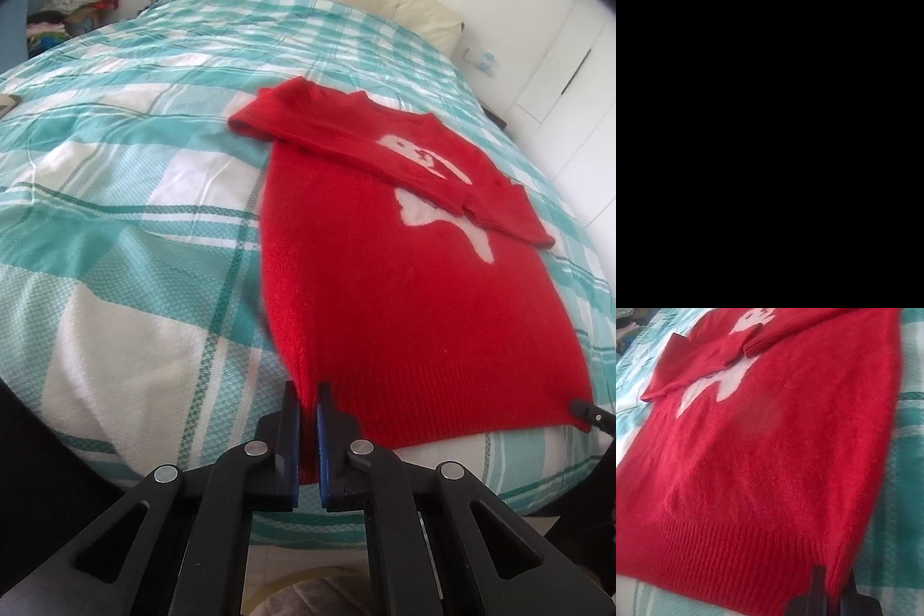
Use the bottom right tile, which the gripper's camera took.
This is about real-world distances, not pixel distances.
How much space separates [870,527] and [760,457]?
0.076 m

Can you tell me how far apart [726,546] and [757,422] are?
78 mm

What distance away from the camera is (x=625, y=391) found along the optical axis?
64.9 cm

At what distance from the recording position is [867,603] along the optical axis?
0.082 meters

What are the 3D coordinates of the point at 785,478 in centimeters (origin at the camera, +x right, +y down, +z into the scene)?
(0.8, 0.8, 14.5)

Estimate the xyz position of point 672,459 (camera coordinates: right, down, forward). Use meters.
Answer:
(-0.085, -0.004, 0.236)

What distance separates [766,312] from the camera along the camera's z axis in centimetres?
32.2

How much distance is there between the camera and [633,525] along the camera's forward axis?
0.759 feet

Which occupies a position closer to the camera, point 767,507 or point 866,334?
point 767,507

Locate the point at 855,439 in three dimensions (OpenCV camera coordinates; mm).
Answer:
(40, -11, 130)

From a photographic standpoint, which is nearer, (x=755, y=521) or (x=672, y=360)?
(x=755, y=521)

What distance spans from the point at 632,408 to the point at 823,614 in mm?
545

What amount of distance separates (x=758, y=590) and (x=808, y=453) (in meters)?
0.073

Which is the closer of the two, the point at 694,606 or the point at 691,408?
the point at 694,606

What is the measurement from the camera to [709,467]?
0.614 ft

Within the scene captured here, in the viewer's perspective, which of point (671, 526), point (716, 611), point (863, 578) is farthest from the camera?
point (671, 526)

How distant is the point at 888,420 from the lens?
0.404 ft

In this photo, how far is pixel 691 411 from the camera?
10.28 inches

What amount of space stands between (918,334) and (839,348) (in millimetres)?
53

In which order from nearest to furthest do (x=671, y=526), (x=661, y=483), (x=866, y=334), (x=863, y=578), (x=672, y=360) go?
1. (x=863, y=578)
2. (x=866, y=334)
3. (x=671, y=526)
4. (x=661, y=483)
5. (x=672, y=360)

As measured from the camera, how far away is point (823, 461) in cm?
13.6

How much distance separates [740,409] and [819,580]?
0.444 feet

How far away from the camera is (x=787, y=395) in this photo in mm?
176
